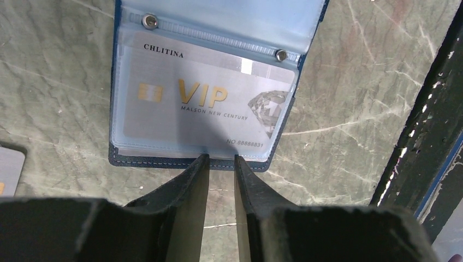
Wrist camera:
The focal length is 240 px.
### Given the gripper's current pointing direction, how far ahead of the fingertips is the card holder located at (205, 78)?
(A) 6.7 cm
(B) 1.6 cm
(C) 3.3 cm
B

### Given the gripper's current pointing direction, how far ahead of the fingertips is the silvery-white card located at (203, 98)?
1.2 cm

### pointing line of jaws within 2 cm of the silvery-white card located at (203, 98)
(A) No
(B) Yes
A

